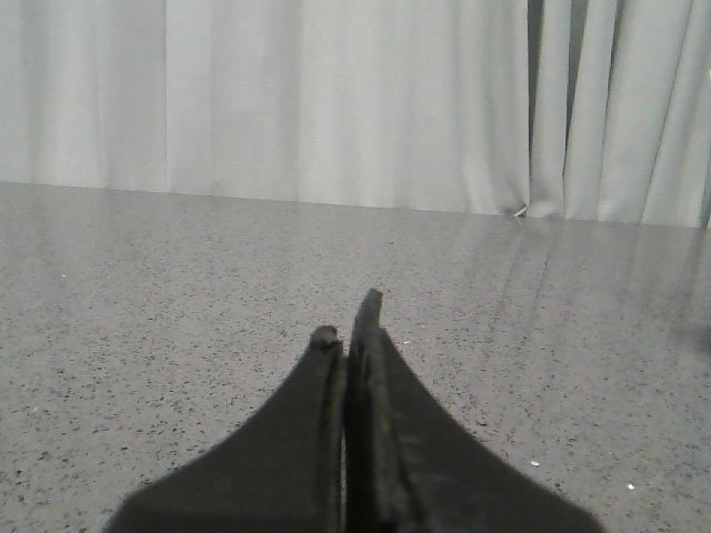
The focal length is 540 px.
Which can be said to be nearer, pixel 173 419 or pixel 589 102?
pixel 173 419

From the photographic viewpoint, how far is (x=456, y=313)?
441mm

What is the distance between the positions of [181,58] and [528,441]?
2.107 feet

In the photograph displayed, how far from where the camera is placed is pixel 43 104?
0.74m

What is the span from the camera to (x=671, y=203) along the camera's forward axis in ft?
2.73

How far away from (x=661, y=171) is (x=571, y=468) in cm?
67.7

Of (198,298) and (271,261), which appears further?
(271,261)

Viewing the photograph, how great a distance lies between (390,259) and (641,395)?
281mm

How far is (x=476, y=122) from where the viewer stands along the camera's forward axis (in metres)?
0.77

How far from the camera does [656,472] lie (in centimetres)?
27.0

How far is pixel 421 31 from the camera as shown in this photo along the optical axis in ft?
2.40

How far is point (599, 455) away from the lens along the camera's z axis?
28.0 cm

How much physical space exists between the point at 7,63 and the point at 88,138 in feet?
0.44

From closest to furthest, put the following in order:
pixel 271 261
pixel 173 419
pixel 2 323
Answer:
pixel 173 419 < pixel 2 323 < pixel 271 261

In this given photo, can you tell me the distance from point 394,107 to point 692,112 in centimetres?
43.2

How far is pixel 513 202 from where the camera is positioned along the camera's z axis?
80.7 centimetres

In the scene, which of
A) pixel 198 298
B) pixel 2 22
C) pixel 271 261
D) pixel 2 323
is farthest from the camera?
pixel 2 22

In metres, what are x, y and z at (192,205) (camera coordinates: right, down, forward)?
(-0.217, -0.048, 0.723)

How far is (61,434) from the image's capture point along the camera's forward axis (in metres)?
0.26

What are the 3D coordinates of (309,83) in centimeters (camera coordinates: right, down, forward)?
(-6.5, -21.7, 74.8)

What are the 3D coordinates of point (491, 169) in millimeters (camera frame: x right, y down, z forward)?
(196, -105, 793)

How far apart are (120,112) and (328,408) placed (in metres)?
0.76

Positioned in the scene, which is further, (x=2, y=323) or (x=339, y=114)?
(x=339, y=114)
